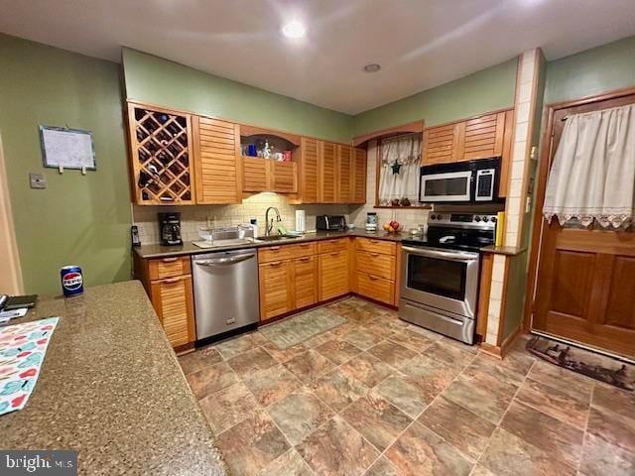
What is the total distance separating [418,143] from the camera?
3.47 m

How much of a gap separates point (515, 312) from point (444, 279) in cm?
72

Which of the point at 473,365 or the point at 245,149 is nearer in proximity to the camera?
the point at 473,365

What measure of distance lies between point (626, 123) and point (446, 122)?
1.30m

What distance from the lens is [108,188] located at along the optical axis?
2.44 m

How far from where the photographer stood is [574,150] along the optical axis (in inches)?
89.7

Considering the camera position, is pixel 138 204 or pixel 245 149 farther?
pixel 245 149

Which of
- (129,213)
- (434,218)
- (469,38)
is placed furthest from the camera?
(434,218)

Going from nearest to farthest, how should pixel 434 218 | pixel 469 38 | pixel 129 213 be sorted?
pixel 469 38 → pixel 129 213 → pixel 434 218

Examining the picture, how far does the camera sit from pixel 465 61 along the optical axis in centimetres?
238

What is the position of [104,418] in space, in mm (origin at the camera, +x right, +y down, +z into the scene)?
(-444, 378, 557)

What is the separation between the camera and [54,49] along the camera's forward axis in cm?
214

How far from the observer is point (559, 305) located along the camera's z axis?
2.53 m

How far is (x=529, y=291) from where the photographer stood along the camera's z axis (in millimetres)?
2658

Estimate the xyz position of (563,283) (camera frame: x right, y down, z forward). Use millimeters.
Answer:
(2293, 421, 2488)

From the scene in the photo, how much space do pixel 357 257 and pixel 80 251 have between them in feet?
9.44

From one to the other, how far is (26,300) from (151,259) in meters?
0.95

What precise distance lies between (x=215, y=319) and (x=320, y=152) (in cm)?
236

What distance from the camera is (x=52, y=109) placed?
2172mm

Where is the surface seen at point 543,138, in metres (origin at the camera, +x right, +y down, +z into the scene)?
(2.09, -0.92, 2.47)

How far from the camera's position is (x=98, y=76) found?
2.33m

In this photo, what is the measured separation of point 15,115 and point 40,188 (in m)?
0.56

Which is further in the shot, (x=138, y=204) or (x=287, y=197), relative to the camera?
(x=287, y=197)
